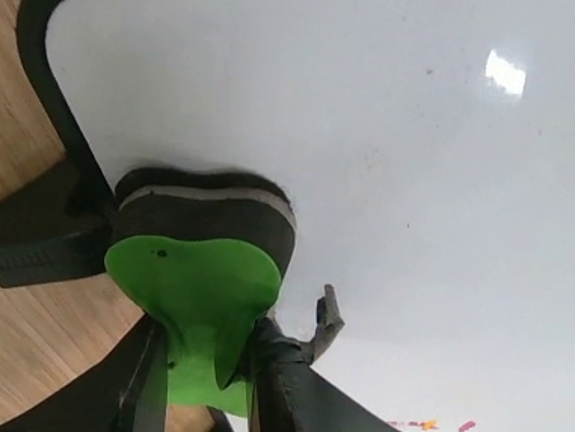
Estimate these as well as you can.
The point at <495, 206> has a depth from the camera of 0.120 m.
The point at <122, 237> has a depth from the camera of 0.111 m.
The point at <139, 124> lies at roughly 0.111 m from the camera.
